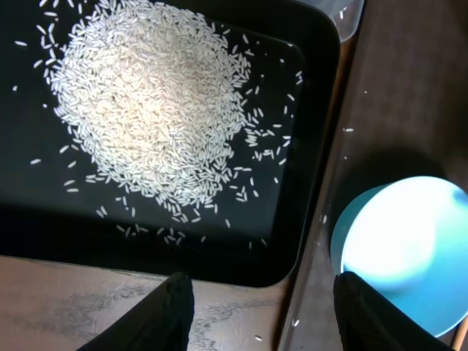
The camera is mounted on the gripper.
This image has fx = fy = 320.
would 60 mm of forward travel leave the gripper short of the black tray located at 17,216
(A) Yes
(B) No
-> A
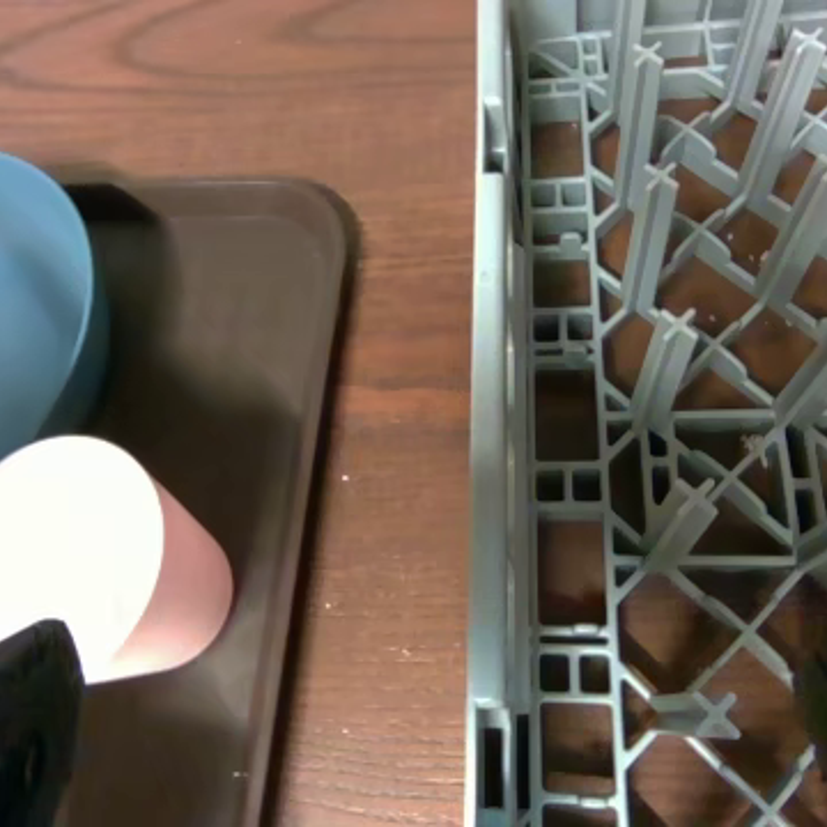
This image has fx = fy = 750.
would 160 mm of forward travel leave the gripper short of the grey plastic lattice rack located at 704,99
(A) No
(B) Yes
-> B
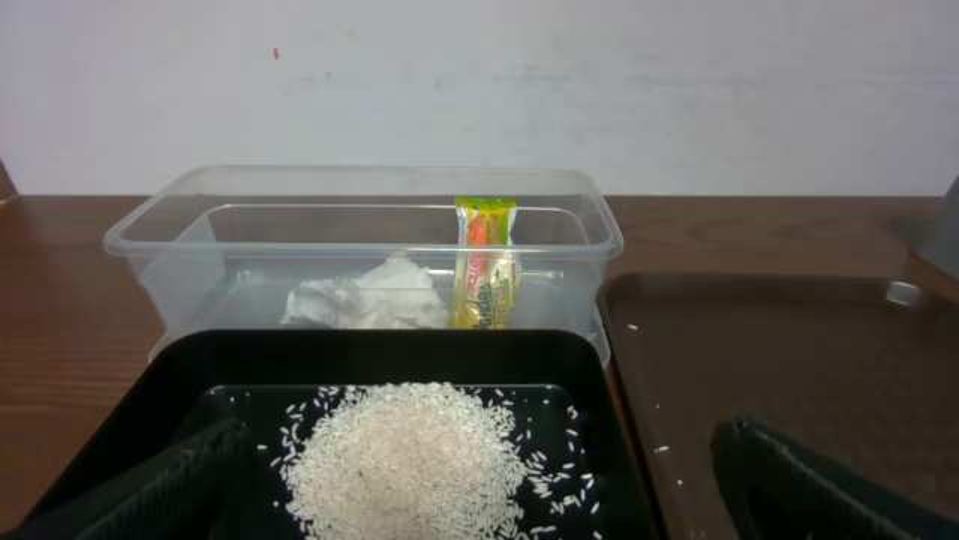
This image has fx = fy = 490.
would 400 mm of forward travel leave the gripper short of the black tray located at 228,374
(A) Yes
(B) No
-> B
